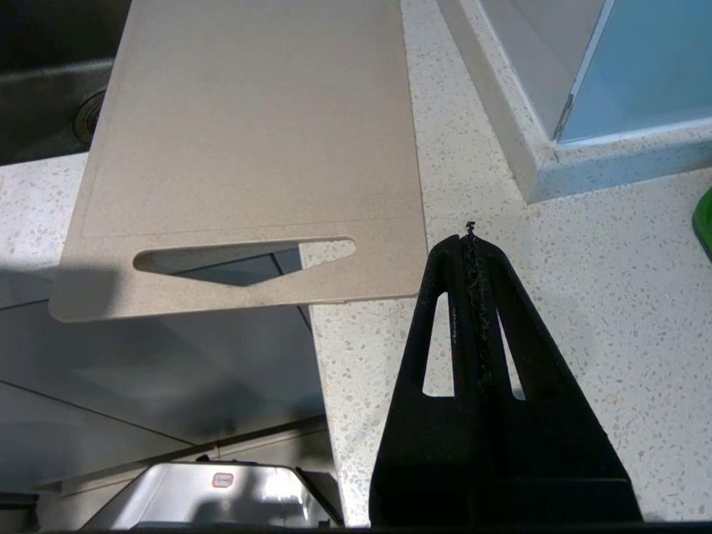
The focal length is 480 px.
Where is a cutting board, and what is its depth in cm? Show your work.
Location: (256, 126)
Opposite edges: (87, 162), (415, 138)
Span in the image = √((415 - 87)² + (162 - 138)²) = 329 px
True span ≈ 25.3 cm
Distance = focal length · true span / span in the image = 480 · 25.3 / 329 = 36.9 cm
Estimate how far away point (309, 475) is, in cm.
85.6
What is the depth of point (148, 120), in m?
0.39
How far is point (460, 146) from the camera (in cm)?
38.9
